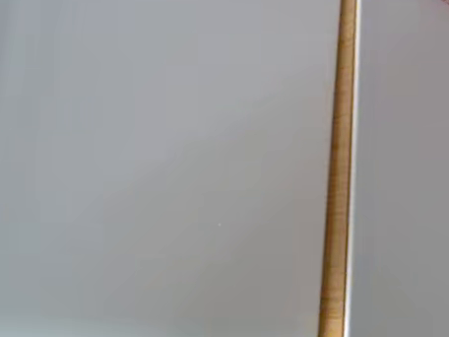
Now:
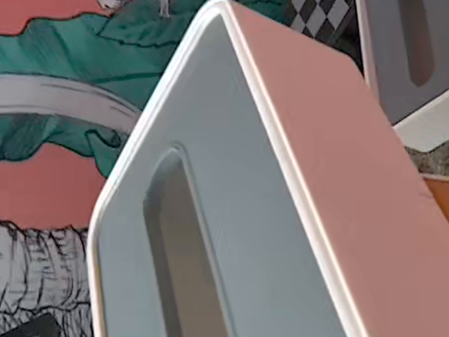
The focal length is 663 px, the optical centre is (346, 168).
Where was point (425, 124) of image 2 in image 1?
hidden
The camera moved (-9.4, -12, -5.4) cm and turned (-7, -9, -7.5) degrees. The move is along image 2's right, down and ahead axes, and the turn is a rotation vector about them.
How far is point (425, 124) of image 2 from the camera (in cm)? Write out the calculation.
Same point in image 1: hidden, so can't triangulate
Depth: about 58.3 cm
